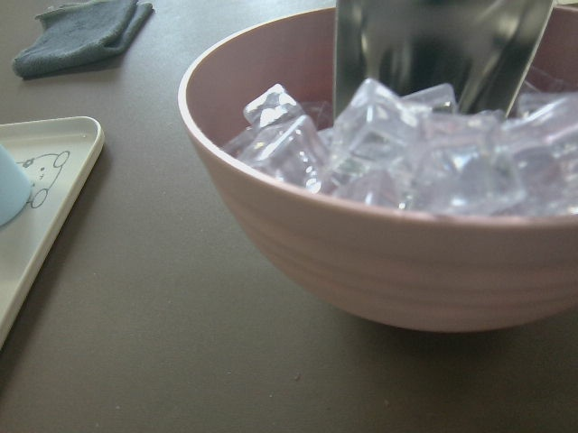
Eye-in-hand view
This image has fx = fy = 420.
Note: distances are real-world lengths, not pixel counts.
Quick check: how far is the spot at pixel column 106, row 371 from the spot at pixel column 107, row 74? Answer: about 30.0cm
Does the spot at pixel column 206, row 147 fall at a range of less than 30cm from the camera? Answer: yes
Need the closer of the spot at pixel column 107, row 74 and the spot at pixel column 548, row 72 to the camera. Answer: the spot at pixel column 548, row 72
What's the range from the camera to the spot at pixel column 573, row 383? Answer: about 18.1cm
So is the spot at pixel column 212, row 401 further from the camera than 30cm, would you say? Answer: no
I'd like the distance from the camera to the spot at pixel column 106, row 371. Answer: about 23.1cm
